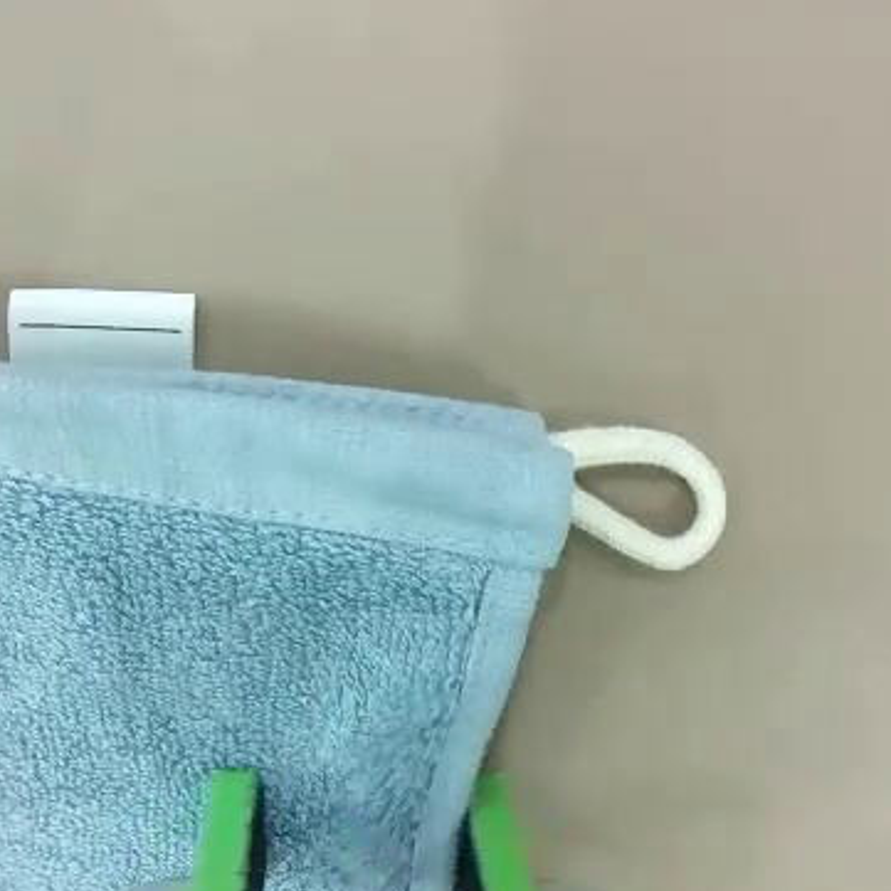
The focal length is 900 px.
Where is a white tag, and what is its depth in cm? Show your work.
Pixel: (60, 327)
Edges: (100, 364), (102, 292)
Apparent size = √((102 − 100)² + (364 − 292)²) = 72 px
True size ≈ 1.1 cm
Depth = focal length × true size / apparent size = 900 × 1.1 / 72 = 13.8 cm
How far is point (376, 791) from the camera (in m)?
0.146
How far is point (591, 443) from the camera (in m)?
0.129
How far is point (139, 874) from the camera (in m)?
0.157
